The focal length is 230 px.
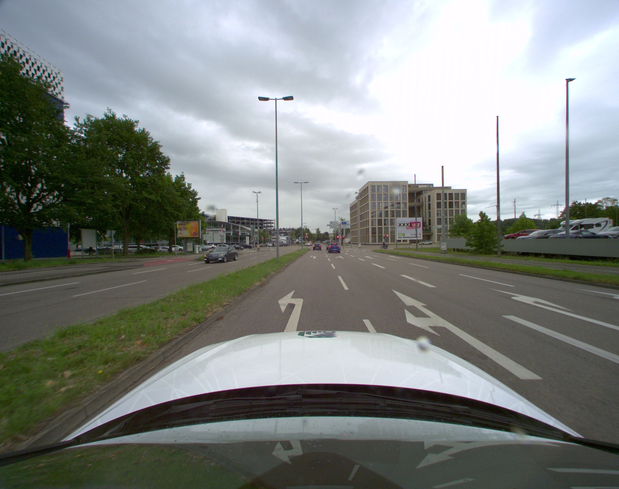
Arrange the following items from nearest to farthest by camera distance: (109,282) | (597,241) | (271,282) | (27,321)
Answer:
1. (27,321)
2. (271,282)
3. (109,282)
4. (597,241)

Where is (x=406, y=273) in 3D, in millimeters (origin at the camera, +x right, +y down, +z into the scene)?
(4506, 1446, 11303)

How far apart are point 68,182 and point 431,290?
28.9 meters

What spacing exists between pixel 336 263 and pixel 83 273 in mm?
16300

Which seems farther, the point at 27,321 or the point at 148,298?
the point at 148,298

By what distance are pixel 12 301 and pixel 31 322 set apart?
13.5ft

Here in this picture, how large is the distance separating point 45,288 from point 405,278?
1450cm

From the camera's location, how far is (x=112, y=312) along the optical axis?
200 inches

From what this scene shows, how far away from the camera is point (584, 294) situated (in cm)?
649

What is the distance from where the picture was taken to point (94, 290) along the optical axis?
807cm

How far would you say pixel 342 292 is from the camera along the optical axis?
7.08 metres

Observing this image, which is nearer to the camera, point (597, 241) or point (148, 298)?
point (148, 298)

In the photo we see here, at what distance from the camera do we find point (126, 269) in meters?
17.5

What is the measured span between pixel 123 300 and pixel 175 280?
362 cm

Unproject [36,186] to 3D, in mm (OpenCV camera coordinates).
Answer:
(-25727, -5174, 21456)

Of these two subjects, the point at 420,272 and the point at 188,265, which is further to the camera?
the point at 188,265

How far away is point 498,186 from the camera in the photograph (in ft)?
61.4

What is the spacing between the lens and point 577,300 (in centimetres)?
597

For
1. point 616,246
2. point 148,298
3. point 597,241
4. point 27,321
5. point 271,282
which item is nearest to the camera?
point 27,321

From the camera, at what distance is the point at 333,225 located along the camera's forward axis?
56697 mm

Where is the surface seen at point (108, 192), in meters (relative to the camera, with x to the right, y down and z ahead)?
(-22.31, -5.41, 25.16)

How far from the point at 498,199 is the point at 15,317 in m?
25.8

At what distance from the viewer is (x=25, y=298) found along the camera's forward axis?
7.17 m
